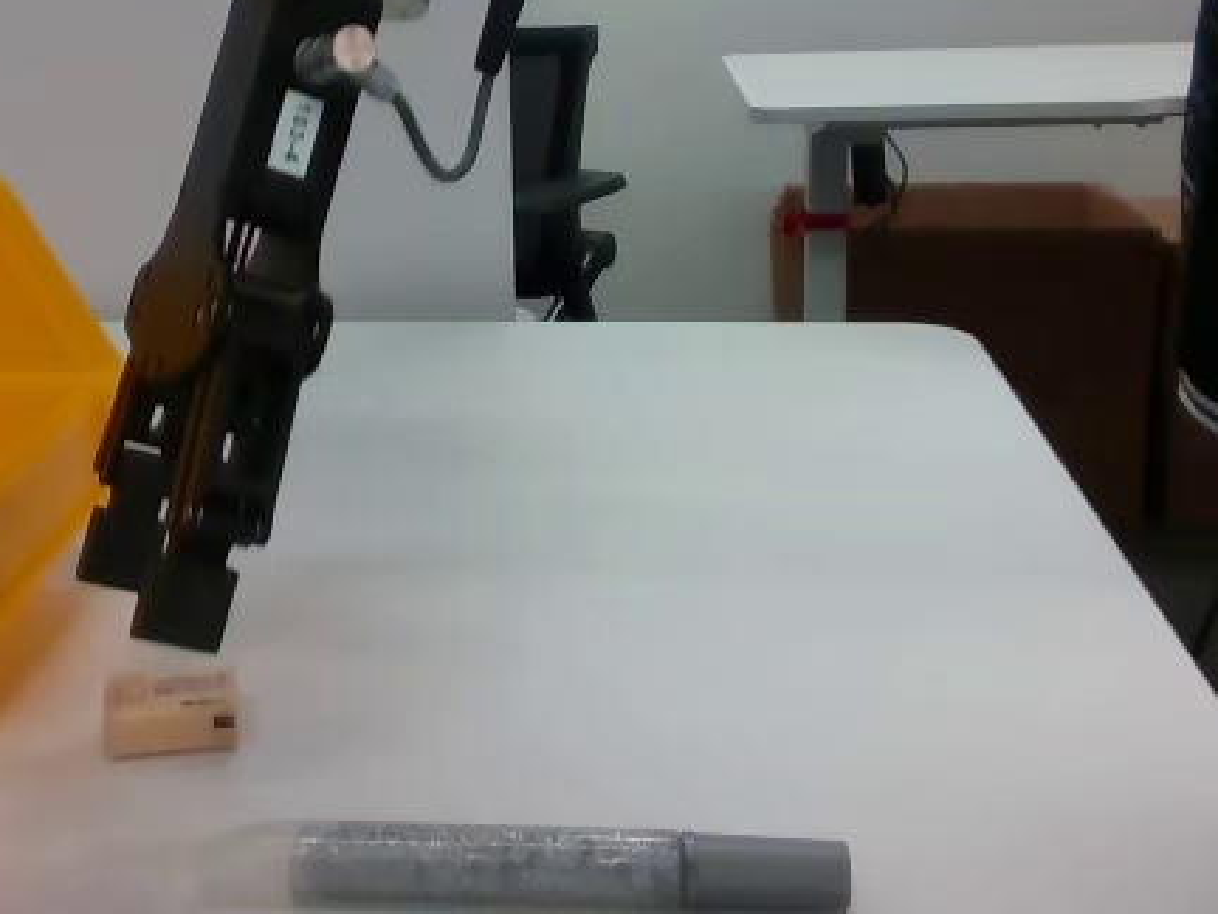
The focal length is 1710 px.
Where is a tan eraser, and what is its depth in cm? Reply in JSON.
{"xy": [173, 706], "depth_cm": 41.3}
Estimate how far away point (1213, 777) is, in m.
0.39
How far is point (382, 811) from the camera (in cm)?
38.7
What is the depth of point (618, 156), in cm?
278.7
